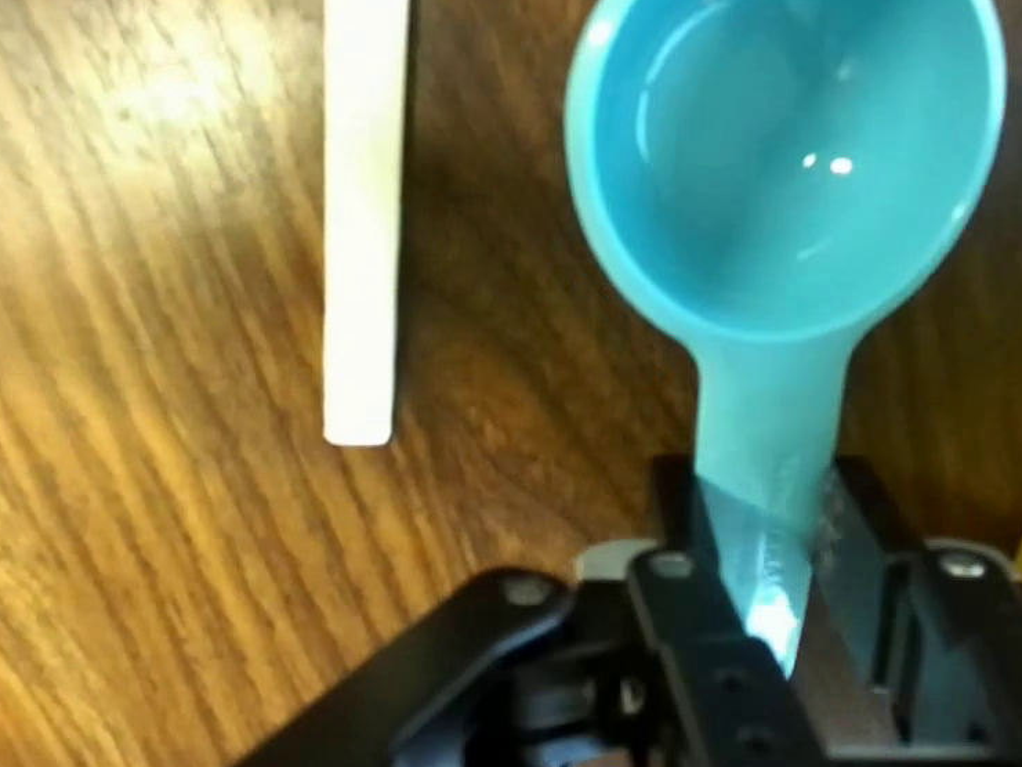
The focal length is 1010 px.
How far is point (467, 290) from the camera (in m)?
0.17
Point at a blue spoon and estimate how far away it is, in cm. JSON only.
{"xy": [789, 87], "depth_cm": 15.8}
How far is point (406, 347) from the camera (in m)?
0.17
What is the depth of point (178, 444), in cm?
16.9
